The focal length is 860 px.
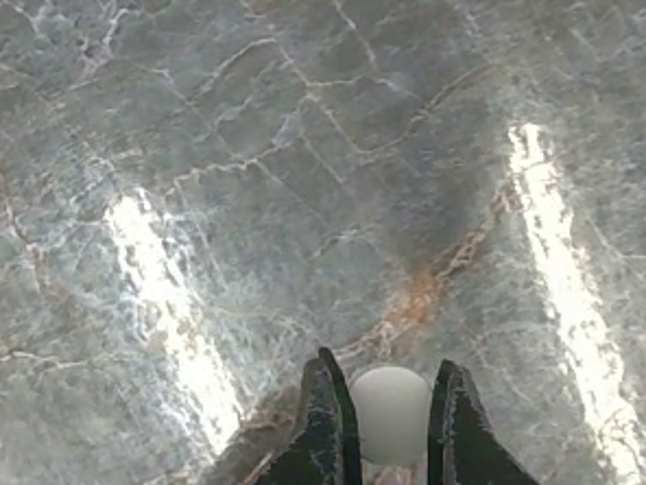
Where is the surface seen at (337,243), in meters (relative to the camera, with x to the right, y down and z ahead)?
(0.003, 0.000, 0.187)

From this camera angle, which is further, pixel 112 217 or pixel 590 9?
pixel 112 217

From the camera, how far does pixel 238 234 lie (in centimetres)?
18.9

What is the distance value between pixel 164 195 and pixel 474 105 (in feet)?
0.226

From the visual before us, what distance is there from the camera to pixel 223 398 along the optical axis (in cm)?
20.0

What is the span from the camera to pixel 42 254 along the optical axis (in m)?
0.195

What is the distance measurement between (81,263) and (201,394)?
4.0 cm

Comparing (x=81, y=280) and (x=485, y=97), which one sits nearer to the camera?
(x=485, y=97)

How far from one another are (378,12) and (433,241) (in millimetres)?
49

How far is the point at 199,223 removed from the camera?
189 mm

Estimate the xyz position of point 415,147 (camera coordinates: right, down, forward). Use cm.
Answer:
(2.0, -2.0, 18.0)

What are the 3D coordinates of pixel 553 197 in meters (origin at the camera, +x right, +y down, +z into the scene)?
(0.049, -0.010, 0.179)

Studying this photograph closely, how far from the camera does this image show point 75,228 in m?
0.193

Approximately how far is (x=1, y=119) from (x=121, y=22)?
3.4 centimetres

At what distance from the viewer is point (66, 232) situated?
193 mm

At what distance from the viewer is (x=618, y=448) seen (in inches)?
7.56

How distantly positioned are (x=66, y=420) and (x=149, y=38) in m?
0.091

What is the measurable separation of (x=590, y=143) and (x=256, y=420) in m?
0.098

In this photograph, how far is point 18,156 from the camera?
19.0 cm

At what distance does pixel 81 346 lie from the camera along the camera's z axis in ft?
0.656
